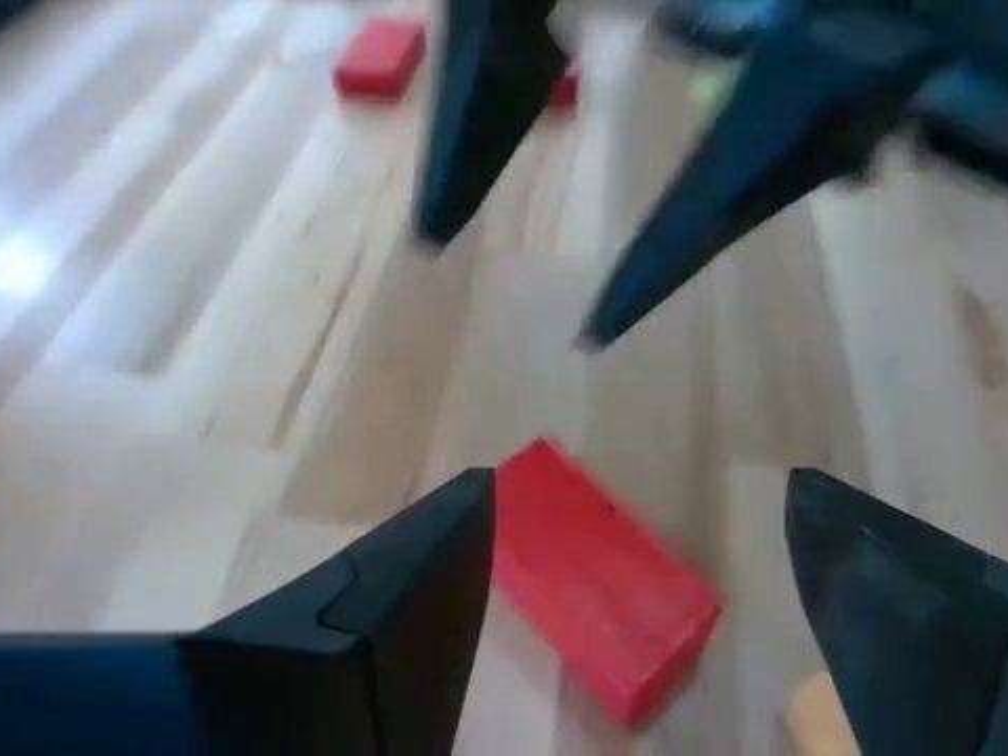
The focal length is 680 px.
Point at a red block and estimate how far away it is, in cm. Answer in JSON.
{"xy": [616, 605], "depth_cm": 14.2}
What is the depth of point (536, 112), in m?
0.185
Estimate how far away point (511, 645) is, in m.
0.168
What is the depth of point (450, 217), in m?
0.172
